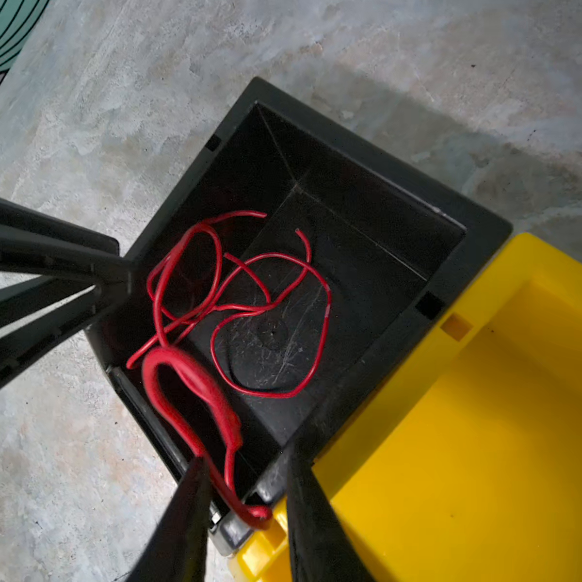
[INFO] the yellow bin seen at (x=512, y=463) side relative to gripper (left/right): right
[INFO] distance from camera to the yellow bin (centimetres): 15.0
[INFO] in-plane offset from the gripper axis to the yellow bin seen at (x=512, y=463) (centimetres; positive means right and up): 12.4, -4.8
